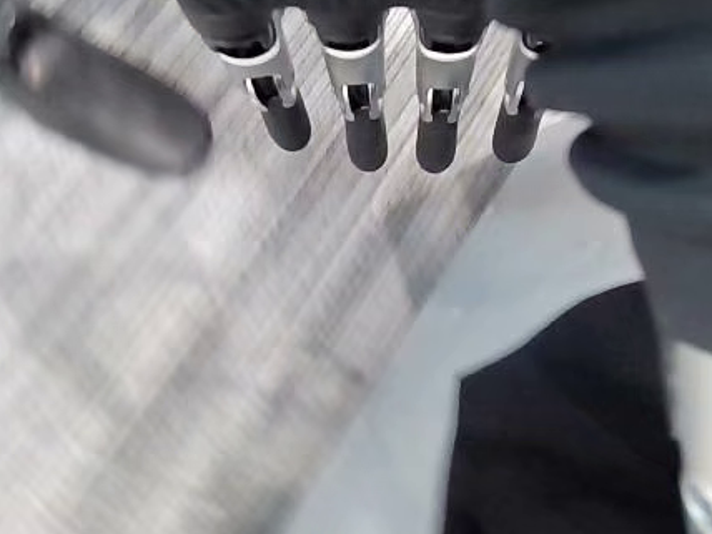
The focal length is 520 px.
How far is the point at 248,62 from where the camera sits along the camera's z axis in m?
0.128

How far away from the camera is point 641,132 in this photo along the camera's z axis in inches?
2.47

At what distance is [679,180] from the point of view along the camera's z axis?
64mm

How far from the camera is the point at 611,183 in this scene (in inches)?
2.83

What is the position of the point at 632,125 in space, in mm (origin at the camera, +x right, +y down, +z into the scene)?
(35, -18, 62)

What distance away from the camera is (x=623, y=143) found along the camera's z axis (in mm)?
68

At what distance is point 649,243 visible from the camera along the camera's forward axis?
0.251 ft

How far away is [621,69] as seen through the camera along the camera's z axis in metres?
0.058

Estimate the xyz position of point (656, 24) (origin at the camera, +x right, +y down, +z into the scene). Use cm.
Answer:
(3.2, -2.6, 5.1)

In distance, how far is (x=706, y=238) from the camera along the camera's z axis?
6.7cm

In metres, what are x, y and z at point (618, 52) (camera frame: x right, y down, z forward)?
(0.031, -0.025, 0.058)

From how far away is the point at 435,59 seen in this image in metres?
0.120
